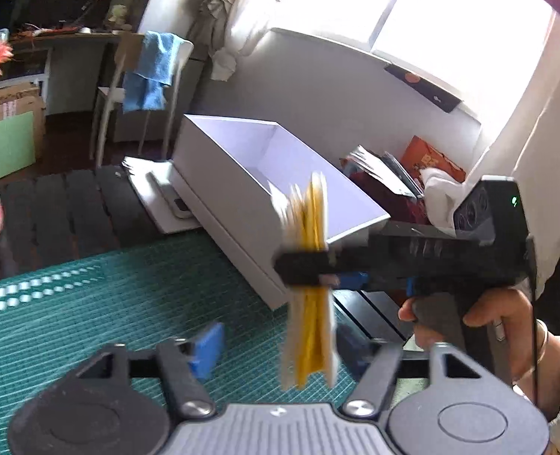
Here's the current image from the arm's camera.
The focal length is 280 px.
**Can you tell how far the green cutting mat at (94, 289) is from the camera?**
~9.7in

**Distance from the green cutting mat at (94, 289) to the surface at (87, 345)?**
~2.7in

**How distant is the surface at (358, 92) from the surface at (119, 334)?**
~41.5in

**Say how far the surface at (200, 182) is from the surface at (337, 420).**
~14.3in

